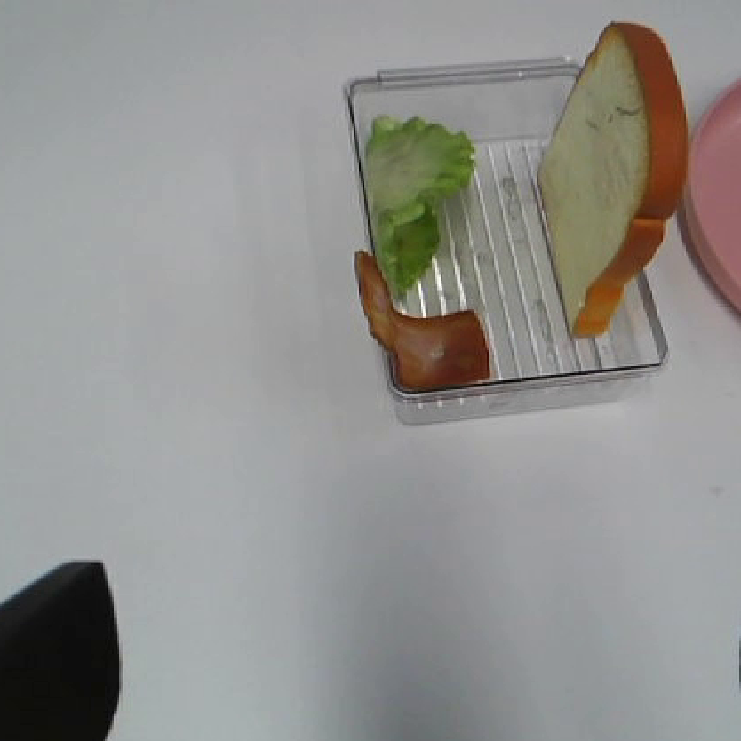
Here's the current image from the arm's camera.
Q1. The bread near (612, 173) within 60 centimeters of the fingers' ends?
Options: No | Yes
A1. Yes

